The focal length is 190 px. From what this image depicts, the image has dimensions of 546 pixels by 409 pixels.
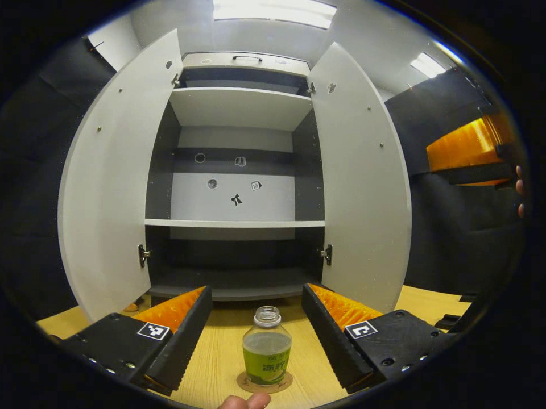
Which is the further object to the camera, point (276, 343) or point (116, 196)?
point (116, 196)

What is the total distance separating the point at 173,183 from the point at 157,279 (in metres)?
0.383

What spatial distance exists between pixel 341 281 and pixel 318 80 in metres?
0.638

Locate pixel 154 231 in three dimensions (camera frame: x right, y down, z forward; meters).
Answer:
(-0.301, 0.078, 0.395)

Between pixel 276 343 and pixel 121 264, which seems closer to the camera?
pixel 276 343

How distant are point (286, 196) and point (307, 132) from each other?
0.928 feet

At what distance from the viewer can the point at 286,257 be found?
2.208 feet

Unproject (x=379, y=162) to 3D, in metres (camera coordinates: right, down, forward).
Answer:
(0.188, -0.084, 0.278)

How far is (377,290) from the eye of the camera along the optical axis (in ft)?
0.841

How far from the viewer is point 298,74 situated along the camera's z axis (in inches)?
19.67

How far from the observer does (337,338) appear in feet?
0.208

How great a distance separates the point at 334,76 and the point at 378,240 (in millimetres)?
461

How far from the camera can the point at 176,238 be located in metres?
0.569

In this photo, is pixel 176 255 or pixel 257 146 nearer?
pixel 176 255

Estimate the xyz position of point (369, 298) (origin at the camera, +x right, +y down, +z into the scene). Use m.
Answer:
(0.188, 0.201, 0.271)

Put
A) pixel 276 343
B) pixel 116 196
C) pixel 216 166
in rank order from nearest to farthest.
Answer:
pixel 276 343 → pixel 116 196 → pixel 216 166

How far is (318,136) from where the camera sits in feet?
1.628

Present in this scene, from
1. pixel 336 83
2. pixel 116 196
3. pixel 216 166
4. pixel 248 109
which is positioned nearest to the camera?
pixel 116 196

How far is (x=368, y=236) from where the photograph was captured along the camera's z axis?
0.305 metres

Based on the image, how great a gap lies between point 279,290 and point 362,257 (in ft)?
0.764

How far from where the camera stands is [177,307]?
0.093 m

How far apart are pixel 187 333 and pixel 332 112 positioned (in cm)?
52.2

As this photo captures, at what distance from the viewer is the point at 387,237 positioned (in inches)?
10.26
